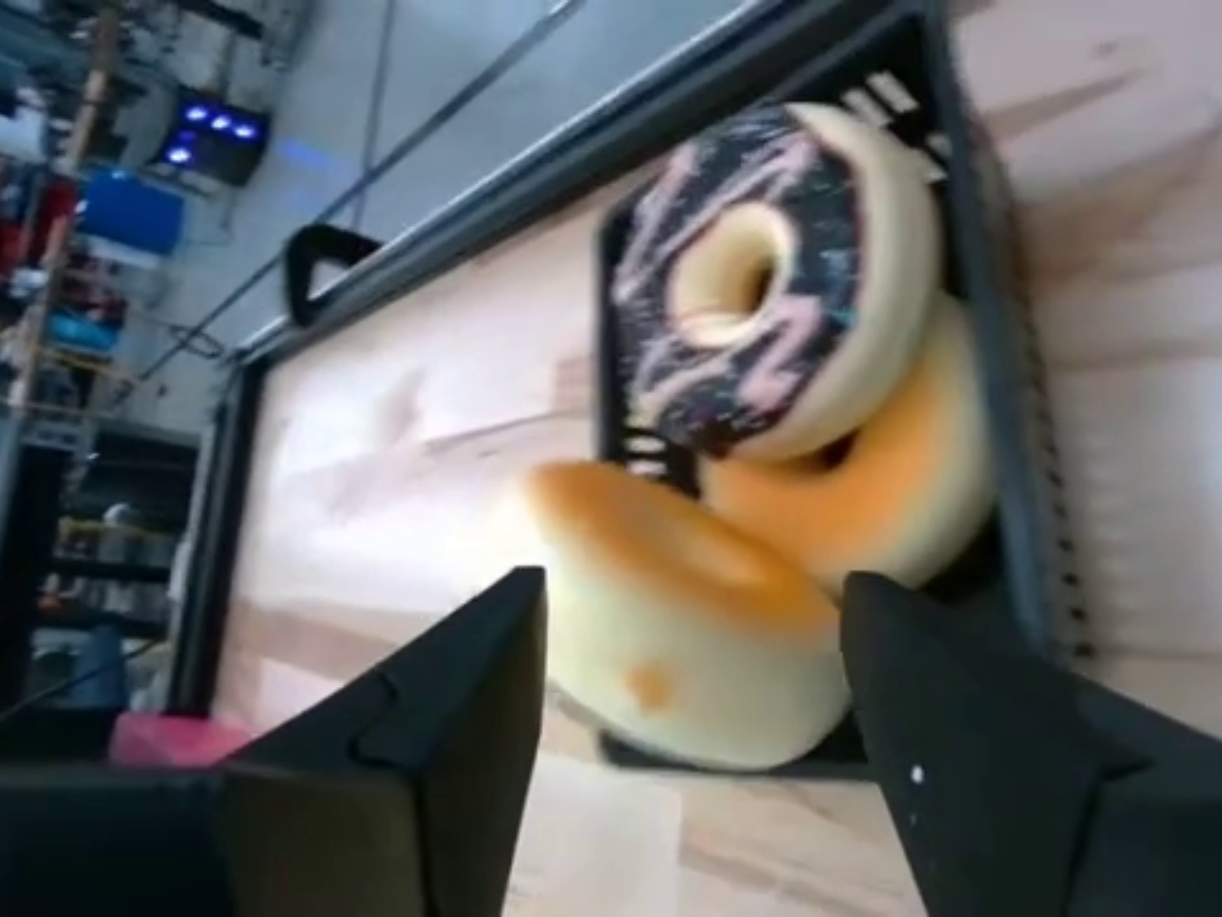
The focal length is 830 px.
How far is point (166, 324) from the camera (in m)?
5.22
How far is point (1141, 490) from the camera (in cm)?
17.3
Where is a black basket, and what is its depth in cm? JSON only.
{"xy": [877, 72], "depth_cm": 18.3}
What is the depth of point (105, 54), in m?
4.56
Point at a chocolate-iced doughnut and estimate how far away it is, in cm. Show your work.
Position in the image: (775, 271)
Edges: (719, 455), (826, 107)
Apparent span = √((826 - 719)² + (455 - 107)²) = 364 px
True span ≈ 7.7 cm
Depth = focal length · true span / apparent span = 830 · 7.7 / 364 = 17.6 cm
